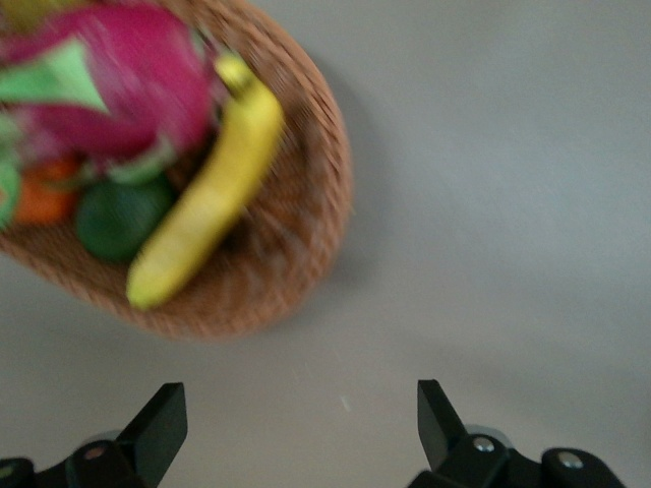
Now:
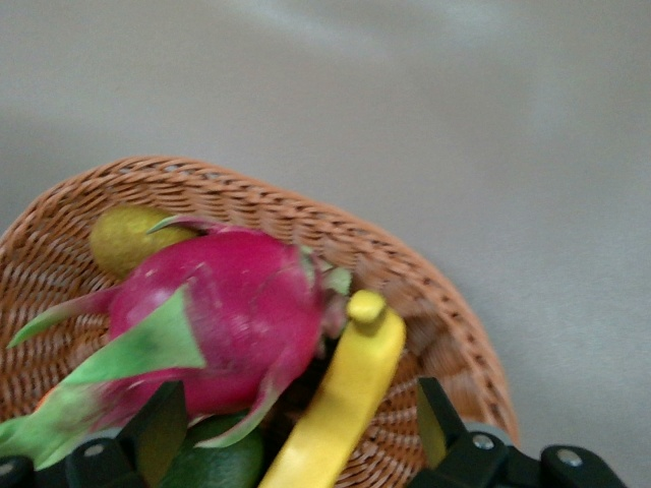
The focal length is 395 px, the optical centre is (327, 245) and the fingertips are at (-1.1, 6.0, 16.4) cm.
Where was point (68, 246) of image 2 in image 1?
out of view
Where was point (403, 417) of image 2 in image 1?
[285, 188]
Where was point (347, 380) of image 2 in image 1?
[230, 144]
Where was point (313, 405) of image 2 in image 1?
[206, 163]
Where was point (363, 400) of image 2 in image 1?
[244, 161]
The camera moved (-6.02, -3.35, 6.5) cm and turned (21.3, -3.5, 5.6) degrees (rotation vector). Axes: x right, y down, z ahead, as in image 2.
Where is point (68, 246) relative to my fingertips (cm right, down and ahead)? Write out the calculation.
Match in image 1: out of view, so can't triangulate
Estimated depth ≈ 27.2 cm
Right of the camera ≈ -18.1 cm
Down from the camera ≈ 0.1 cm
Offset = (right, down, depth) − fingertips = (-18.1, 0.1, 27.2) − (-1.1, 6.0, 16.4) = (-17.0, -5.9, 10.8) cm
Would the fingertips close on that exact spot? no
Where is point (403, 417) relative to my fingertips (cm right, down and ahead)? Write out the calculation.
Match in image 1: (285, 188)
Lens distortion: small
Without the rotation = (285, 188) rotated by (-21.3, 3.5, -5.6) degrees = (311, 340)
Parallax in x = 311 − 403 = -92 px
Pixels from centre = 311 − 327 = -16 px
Depth = (focal length × move right − pixels from centre × move ahead) / parallax = (395 × (-6.02) − (-16) × 6.5) / (-92) = (-2377.9 − (-104)) / (-92) = -2273.9 / (-92) = 24.7 cm
Right of the camera = (x − centre x) × depth / focal length = (403 − 327) × 24.7 / 395 = 4.8 cm
Down from the camera = (y − centre y) × depth / focal length = (417 − 245) × 24.7 / 395 = 10.8 cm
Offset = (right, down, depth) − fingertips = (4.8, 10.8, 24.7) − (-1.1, 6.0, 16.4) = (5.9, 4.8, 8.3) cm
Would the fingertips close on that exact spot? no
